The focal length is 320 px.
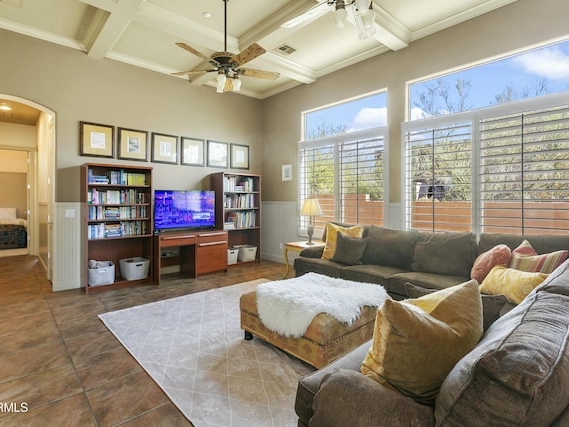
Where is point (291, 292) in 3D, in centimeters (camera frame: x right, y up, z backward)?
(5, -63, -258)

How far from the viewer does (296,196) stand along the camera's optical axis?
19.3 ft

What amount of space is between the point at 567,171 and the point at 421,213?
1.47 m

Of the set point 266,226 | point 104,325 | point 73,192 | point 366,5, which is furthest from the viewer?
point 266,226

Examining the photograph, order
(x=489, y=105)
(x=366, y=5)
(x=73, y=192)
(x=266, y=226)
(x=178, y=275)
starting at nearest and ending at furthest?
(x=366, y=5), (x=489, y=105), (x=73, y=192), (x=178, y=275), (x=266, y=226)

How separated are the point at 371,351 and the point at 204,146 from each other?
16.8ft

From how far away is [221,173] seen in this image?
217 inches

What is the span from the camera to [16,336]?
2830 mm

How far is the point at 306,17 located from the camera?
291 centimetres

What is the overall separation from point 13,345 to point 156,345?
1210 millimetres

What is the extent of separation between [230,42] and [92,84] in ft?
6.81

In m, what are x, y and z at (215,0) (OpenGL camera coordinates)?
(-0.74, 2.28, -3.43)

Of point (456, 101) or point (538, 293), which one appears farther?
point (456, 101)

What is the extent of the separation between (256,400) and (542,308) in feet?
5.27

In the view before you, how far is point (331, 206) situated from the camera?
5.27 metres

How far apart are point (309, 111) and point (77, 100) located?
359cm

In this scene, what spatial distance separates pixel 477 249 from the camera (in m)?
3.26

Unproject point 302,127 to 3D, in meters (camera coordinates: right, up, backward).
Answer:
(0.32, 1.56, -5.86)

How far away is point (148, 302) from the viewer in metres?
3.83

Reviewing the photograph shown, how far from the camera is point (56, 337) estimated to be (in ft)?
9.27

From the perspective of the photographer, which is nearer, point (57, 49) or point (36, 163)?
point (57, 49)

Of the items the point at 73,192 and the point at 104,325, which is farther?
the point at 73,192

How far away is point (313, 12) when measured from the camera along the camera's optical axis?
9.32 ft
